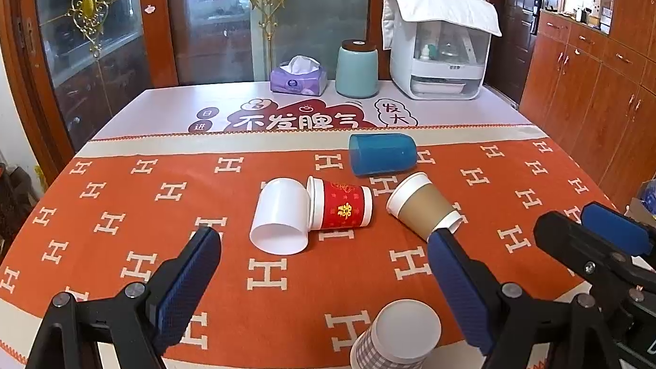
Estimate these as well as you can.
Reading the photo row by row from the bottom, which of the white cup @ (281, 217) or the blue cup @ (373, 153) would you reach first?
Answer:
the white cup
Which of the white cup @ (281, 217) or the blue cup @ (373, 153) leaves more empty space between itself and the bottom of the image?
Answer:
the blue cup
